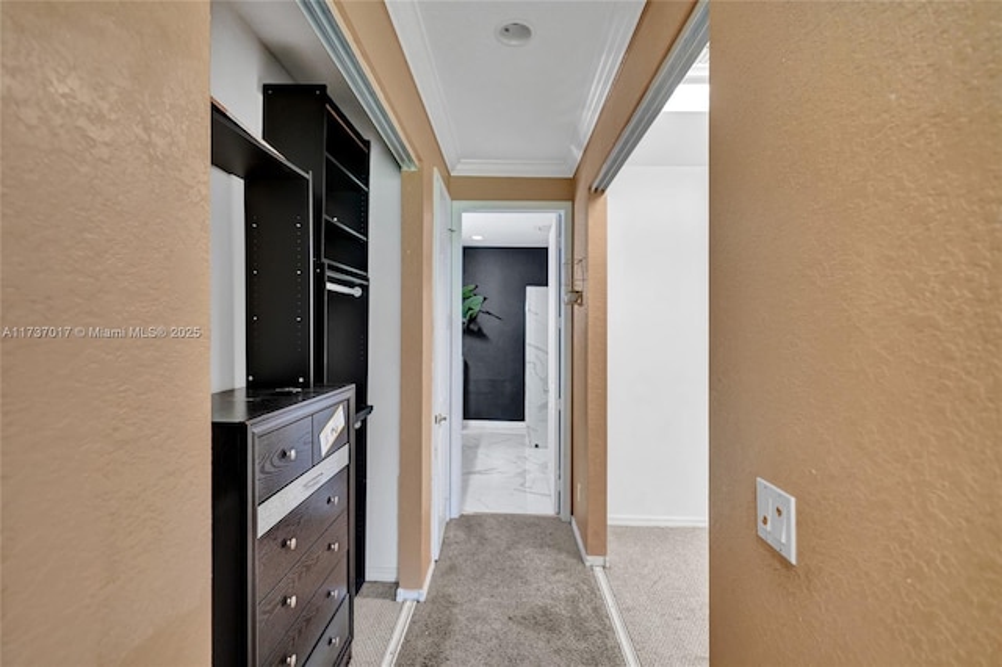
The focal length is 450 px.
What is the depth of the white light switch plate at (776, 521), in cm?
79.3
